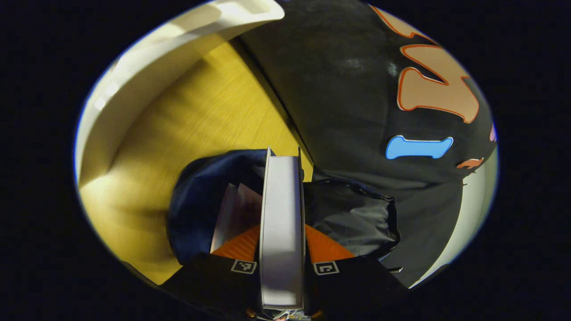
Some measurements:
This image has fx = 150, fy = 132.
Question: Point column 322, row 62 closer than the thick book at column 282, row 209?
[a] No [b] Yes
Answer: a

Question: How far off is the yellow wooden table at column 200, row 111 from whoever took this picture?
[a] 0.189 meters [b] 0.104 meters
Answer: a

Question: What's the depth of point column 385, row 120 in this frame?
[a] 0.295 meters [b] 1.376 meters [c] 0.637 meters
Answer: a

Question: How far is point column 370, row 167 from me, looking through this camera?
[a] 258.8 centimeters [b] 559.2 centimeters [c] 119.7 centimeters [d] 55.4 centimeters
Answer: d

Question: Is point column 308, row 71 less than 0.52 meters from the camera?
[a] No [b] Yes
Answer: b

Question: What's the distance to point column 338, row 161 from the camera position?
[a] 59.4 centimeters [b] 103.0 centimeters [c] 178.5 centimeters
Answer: a

